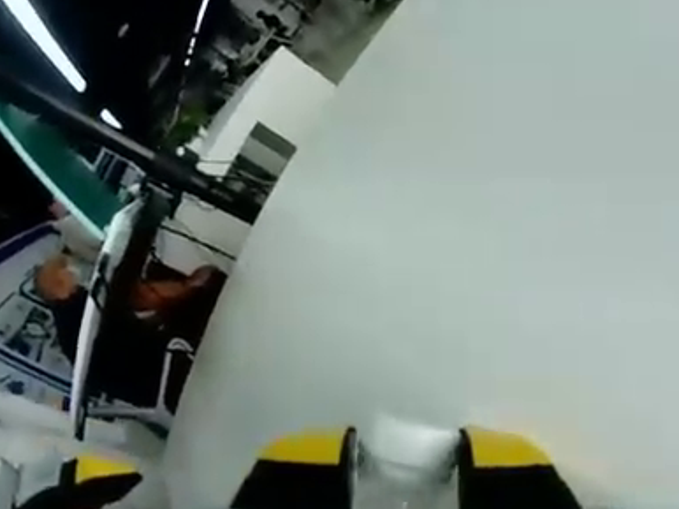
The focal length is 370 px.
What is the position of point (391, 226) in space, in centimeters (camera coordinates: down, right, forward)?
(-1.7, 3.0, 21.6)

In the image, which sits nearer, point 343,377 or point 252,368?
point 343,377

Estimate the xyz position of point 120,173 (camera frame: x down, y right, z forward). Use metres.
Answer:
(-1.075, -2.965, 4.232)

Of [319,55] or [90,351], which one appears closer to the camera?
[90,351]

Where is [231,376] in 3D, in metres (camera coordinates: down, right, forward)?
(0.108, -0.102, 0.316)

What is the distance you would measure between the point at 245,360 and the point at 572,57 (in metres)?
0.32

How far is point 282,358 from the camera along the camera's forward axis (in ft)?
0.83

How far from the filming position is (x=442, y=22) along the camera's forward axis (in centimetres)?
30.4

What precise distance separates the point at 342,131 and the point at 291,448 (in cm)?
31.6

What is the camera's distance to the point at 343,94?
408 mm

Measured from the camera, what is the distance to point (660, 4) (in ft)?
0.36

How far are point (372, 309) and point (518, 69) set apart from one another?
0.17 metres

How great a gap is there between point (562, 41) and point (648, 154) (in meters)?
0.11

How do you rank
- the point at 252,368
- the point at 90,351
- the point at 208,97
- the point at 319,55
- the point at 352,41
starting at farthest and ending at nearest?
the point at 208,97 > the point at 319,55 > the point at 352,41 > the point at 90,351 > the point at 252,368

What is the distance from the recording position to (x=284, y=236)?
0.34 m

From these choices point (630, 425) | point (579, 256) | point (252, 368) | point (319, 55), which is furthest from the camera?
point (319, 55)

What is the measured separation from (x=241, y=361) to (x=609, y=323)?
283 millimetres

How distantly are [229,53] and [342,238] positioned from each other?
550.2 cm

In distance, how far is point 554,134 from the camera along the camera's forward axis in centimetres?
14.5

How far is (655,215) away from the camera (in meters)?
0.09

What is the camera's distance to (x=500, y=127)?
0.18 m

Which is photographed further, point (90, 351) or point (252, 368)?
point (90, 351)

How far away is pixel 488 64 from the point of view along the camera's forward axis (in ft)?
0.70
